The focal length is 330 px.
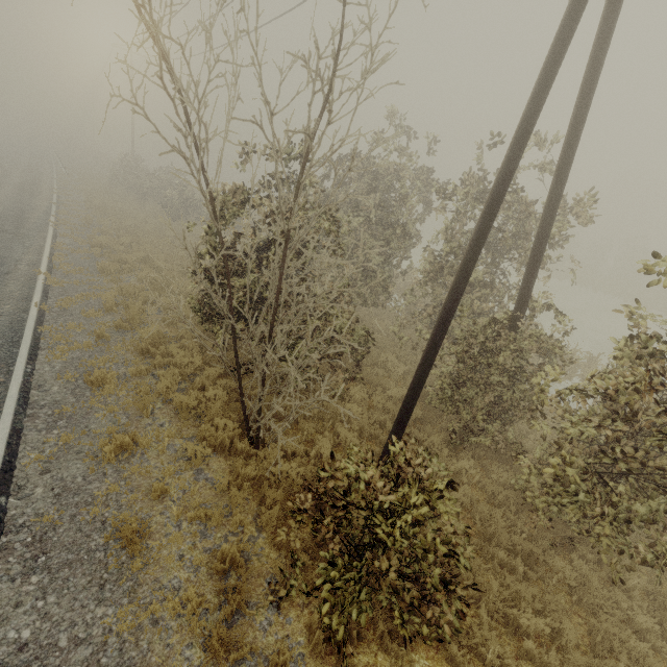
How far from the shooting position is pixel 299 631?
4609 mm

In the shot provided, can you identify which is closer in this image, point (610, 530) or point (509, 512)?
point (610, 530)

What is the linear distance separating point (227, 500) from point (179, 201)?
973 inches

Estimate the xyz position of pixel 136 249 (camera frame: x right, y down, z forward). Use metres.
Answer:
(-9.49, -4.03, 16.03)

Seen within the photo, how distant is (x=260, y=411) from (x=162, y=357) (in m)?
4.47

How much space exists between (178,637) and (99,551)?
5.77 feet

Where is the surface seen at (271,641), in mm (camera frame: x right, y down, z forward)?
(-821, 4076, 4414)

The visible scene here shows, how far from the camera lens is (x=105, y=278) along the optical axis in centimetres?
1352

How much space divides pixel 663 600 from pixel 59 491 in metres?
10.5

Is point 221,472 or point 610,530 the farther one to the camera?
point 221,472

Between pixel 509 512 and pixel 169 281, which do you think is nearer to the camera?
pixel 509 512

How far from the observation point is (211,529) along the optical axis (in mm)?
5535

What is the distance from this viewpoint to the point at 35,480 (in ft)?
18.6

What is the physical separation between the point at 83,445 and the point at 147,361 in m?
3.11

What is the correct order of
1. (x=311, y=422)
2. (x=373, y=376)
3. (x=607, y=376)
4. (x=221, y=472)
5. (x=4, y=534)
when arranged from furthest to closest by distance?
(x=373, y=376), (x=311, y=422), (x=221, y=472), (x=4, y=534), (x=607, y=376)

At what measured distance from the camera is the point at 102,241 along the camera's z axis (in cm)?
1678

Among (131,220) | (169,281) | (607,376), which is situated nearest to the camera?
(607,376)

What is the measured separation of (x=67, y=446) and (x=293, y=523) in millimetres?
4839

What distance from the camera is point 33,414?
22.6 feet

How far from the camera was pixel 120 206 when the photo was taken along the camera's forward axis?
2542 centimetres

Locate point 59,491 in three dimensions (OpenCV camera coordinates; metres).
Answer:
(-4.61, 2.66, 5.62)

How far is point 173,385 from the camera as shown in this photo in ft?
27.0

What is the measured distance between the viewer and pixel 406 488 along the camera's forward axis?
4.45 m
